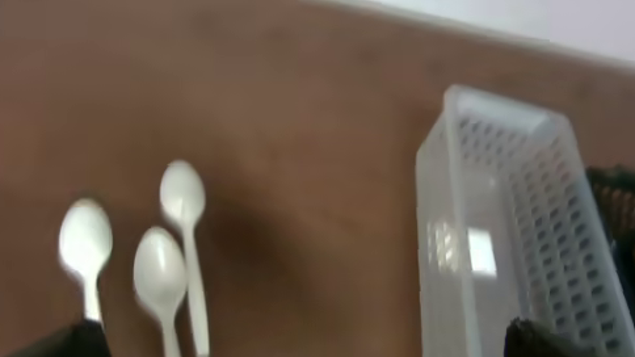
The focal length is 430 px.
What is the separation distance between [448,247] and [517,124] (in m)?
0.161

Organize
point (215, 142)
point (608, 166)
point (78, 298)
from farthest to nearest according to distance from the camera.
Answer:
point (608, 166)
point (215, 142)
point (78, 298)

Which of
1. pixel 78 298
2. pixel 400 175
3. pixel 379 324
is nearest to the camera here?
pixel 78 298

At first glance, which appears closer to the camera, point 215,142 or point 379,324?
point 379,324

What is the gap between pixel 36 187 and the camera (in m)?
0.332

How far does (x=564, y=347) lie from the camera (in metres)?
0.079

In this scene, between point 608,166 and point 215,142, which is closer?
point 215,142

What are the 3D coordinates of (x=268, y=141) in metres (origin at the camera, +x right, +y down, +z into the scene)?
(-0.049, -0.037, 0.422)

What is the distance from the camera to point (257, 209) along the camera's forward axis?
0.377 metres

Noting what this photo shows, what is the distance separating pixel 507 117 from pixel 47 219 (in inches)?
16.11

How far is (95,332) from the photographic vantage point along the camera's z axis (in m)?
0.090

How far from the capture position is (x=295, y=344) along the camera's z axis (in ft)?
1.057

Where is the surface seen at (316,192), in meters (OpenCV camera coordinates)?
(-0.001, 0.013, 0.405)

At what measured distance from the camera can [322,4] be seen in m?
0.573

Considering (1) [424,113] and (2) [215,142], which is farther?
(1) [424,113]

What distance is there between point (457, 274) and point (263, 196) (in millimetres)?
177

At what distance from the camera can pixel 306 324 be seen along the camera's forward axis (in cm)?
33.3

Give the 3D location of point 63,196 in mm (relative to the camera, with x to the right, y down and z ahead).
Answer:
(-205, 14, 334)

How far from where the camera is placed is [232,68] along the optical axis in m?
0.463

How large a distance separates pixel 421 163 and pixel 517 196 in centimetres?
10.2

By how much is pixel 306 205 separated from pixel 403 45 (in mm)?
296

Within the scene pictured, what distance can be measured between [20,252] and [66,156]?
3.52 inches

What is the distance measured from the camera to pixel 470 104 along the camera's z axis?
401 mm
